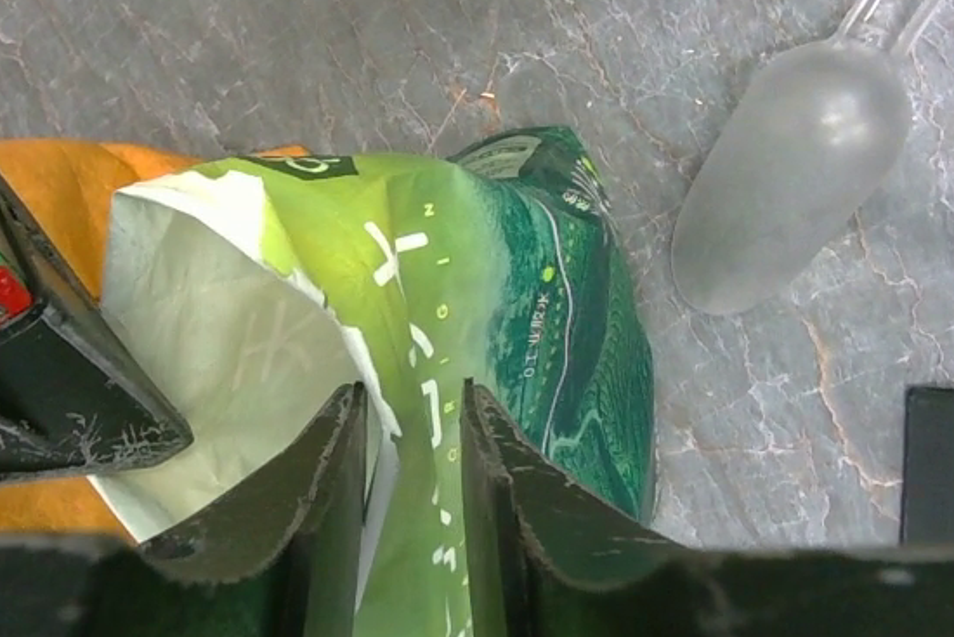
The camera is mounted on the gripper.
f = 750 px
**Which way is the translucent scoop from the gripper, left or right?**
right

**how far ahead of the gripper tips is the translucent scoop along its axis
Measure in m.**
roughly 0.134 metres

